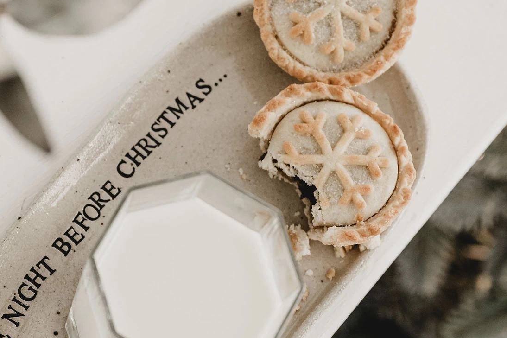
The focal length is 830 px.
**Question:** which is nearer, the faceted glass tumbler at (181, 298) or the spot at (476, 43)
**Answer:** The faceted glass tumbler at (181, 298).

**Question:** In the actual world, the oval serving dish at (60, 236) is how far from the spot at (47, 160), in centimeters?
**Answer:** Around 3.4 cm.

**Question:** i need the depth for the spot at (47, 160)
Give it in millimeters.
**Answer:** Around 343 mm.

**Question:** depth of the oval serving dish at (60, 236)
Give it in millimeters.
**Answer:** Around 332 mm.

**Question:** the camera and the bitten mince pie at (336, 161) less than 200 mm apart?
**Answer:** No.

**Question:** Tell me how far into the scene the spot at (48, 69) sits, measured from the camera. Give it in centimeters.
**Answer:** Around 34.7 cm.

